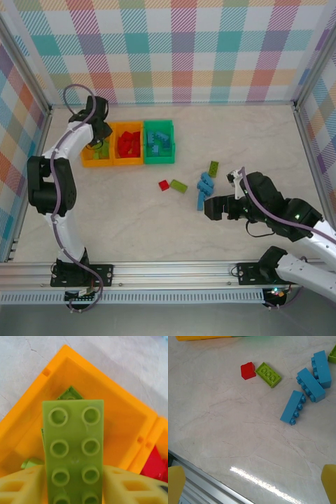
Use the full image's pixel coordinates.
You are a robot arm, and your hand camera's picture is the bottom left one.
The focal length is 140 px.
wrist cam says up or down from the tool axis for the lime green brick at pixel 73,451? Up
Teleop check — nudging the hand 4cm forward, would it still be short of the orange bin at pixel 14,437? Yes or no? Yes
to reach the orange bin at pixel 14,437 do the jaws go right? Yes or no? No
